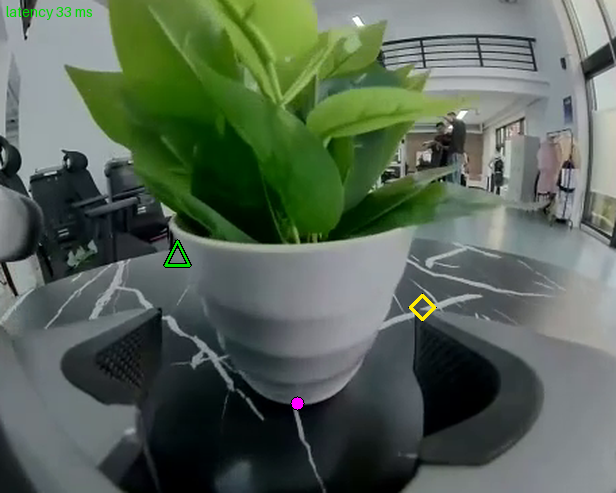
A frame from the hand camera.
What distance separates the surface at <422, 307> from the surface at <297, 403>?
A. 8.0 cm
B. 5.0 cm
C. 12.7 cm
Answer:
C. 12.7 cm
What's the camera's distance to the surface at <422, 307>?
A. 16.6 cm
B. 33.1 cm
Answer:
A. 16.6 cm
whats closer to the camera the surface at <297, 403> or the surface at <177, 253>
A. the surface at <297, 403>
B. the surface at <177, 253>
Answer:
A. the surface at <297, 403>
